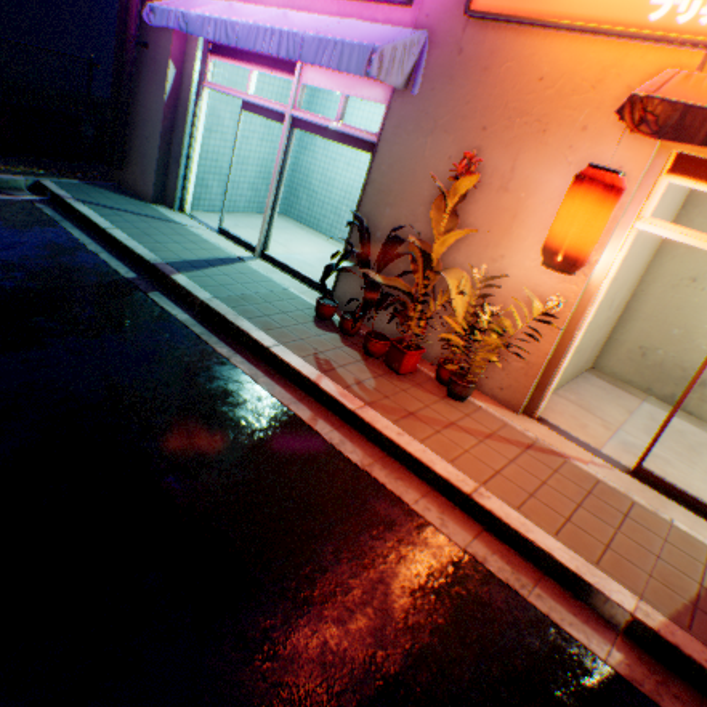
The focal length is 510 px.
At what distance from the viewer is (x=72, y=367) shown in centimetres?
486

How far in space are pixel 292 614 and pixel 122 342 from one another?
142 inches

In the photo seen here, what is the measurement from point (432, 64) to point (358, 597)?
5.91 metres

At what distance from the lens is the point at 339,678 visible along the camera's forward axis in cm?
310

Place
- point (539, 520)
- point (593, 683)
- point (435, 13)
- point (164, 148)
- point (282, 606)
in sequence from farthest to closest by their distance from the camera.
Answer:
point (164, 148) > point (435, 13) > point (539, 520) > point (593, 683) > point (282, 606)

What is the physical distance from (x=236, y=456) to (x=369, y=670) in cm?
199

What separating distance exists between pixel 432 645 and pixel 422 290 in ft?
12.4

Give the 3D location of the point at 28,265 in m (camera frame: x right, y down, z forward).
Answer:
(-4.42, -1.20, 6.50)

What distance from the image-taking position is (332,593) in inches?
142

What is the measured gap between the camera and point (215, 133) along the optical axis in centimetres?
987

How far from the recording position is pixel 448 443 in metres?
5.38

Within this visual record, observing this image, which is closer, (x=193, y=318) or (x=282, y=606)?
(x=282, y=606)

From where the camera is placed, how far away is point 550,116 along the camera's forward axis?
18.4 ft

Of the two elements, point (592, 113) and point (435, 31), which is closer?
point (592, 113)

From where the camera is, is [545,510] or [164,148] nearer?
[545,510]

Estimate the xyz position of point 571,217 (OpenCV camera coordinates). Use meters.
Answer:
(1.98, -1.26, 4.91)

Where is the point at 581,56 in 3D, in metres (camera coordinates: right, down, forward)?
(2.27, -3.01, 5.34)

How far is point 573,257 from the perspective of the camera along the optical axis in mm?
5009

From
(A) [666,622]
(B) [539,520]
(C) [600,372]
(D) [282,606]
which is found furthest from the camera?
(C) [600,372]

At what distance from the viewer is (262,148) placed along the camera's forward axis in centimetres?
1093

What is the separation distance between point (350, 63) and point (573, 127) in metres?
2.58

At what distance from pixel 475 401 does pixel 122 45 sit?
9.19 metres

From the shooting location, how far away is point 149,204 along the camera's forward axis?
392 inches
